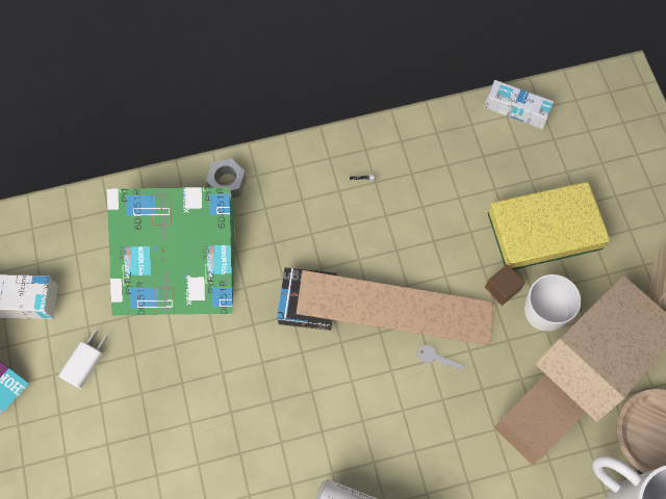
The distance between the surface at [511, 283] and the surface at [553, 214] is 9.3 centimeters.
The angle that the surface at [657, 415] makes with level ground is 0°.
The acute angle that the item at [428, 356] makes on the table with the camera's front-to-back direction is 75°.
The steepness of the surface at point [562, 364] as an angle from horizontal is 66°.
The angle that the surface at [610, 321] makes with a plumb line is 66°.
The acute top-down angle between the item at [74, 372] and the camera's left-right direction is 61°.
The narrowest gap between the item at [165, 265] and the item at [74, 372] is 2.3 centimeters.
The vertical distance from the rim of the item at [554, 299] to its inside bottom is 3.4 centimeters.
